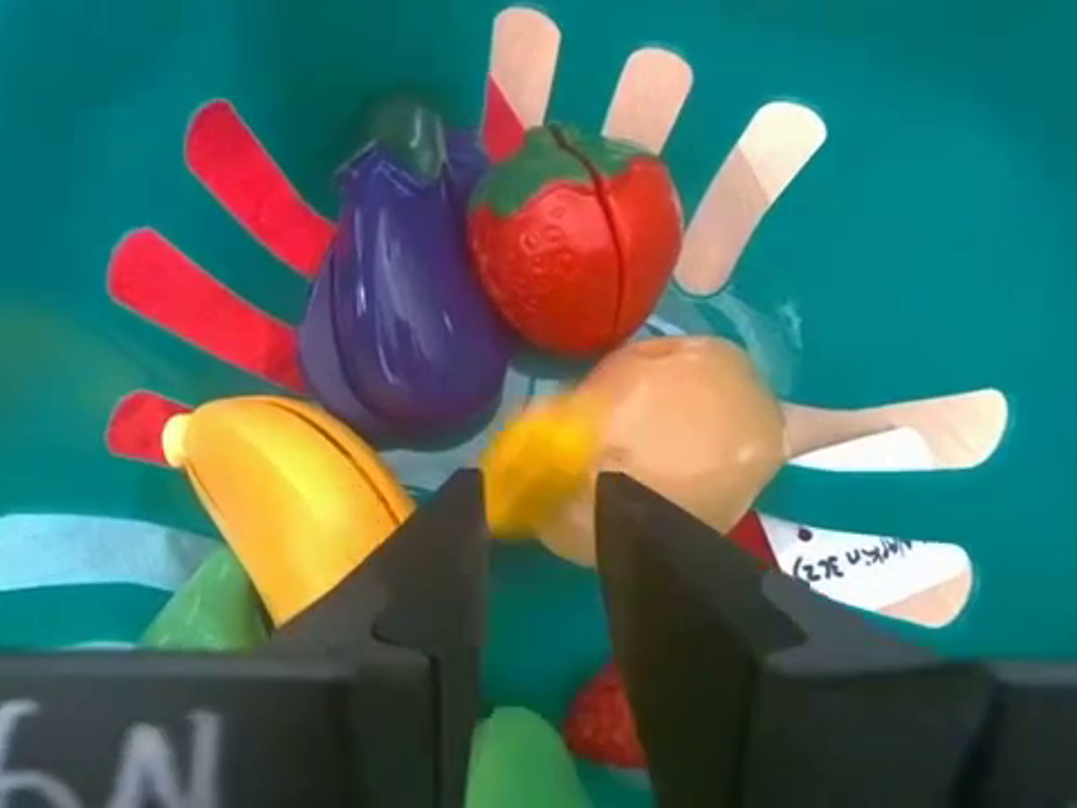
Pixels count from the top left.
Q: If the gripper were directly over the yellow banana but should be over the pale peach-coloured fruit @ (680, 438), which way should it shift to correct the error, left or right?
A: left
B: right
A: B
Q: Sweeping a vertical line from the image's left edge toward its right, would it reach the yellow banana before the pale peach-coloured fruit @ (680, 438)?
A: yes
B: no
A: A
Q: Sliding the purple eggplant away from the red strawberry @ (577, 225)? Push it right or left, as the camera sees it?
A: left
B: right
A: A
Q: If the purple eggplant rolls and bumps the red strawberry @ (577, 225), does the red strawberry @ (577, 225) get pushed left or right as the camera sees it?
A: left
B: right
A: B
